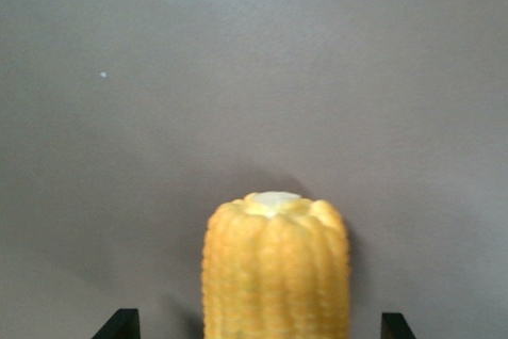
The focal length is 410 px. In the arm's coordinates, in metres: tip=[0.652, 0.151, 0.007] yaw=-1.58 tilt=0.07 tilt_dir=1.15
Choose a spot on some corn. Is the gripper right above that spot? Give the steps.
Corn: at (276, 309)
Going straight down, the gripper lands at: (264, 321)
Gap right in the image ≈ 0.008 m
Gap up in the image ≈ 0.020 m
Image right, in the arm's axes = (cos(yaw), sin(yaw)) = (cos(-1.58), sin(-1.58)) = (-0.009, -1.000)
Image up, in the arm's axes = (-sin(yaw), cos(yaw)) = (1.000, -0.009)
Move = gap right × image right + gap up × image up = 0.008 × (-0.009, -1.000) + 0.020 × (1.000, -0.009) = (0.020, -0.008) m
Target = tip + move = (0.652, 0.151) + (0.020, -0.008) = (0.672, 0.143) m
Length of the move = √(0.020² + (-0.008)²) = 0.022 m
Lined up (within 0.02 m)? 0.022 ≥ 0.02, so no
